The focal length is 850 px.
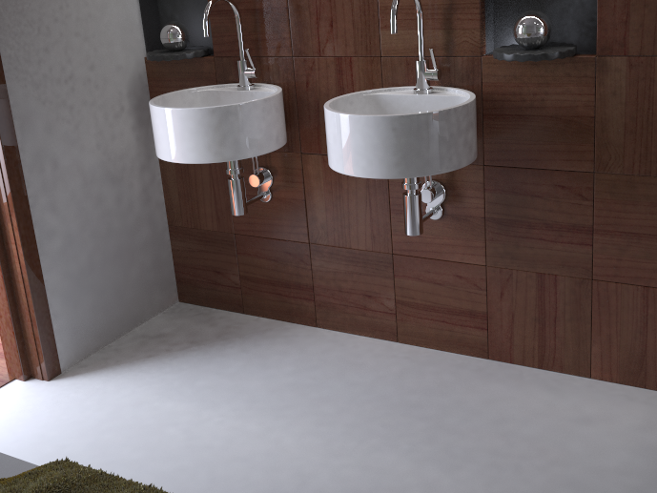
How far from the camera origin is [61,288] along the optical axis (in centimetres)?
278

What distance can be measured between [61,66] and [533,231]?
155 centimetres

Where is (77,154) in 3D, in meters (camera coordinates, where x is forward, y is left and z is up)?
(2.77, 0.83, 0.31)

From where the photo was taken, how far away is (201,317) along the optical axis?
3.17 meters

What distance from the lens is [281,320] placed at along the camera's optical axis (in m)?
3.07

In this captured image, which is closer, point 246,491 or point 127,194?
point 246,491

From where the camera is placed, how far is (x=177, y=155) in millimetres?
2503

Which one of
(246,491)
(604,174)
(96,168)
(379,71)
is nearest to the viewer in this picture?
(246,491)

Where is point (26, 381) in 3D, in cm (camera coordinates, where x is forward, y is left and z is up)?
(279, 99, -44)

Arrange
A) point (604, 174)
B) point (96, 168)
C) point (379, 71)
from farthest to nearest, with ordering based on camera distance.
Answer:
point (96, 168), point (379, 71), point (604, 174)

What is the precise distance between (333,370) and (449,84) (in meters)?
0.96

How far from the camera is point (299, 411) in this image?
2.49 m

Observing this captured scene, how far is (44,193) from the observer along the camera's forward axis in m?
2.67

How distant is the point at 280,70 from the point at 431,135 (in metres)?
0.76

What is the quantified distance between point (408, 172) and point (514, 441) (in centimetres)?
77

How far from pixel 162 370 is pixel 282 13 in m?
1.22

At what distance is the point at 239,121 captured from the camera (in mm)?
2455

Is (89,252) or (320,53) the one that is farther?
(89,252)

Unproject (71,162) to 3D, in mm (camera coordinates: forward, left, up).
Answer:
(2752, 843, 275)

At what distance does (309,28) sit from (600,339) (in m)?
1.28

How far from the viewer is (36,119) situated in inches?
103

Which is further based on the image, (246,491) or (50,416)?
(50,416)

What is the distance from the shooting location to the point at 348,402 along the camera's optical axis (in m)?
2.51
